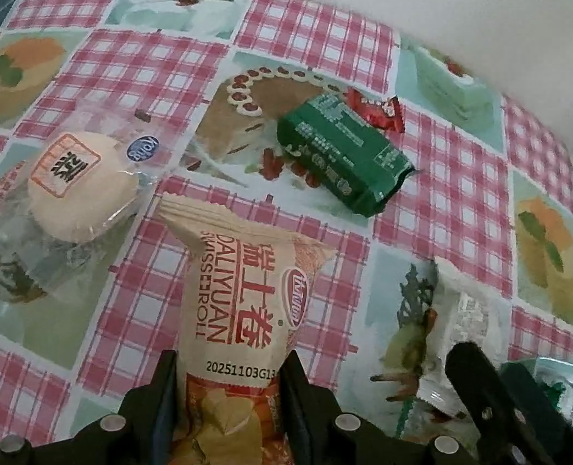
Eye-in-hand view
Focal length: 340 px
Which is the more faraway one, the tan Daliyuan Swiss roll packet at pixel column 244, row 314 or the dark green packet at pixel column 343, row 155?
dark green packet
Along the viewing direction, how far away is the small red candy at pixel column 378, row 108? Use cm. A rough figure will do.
22
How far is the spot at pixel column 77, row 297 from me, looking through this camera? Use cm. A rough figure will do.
14
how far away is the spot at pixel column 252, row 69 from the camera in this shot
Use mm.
228
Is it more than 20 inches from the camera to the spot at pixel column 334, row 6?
no
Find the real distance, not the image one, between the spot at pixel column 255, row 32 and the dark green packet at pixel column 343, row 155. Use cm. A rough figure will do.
14
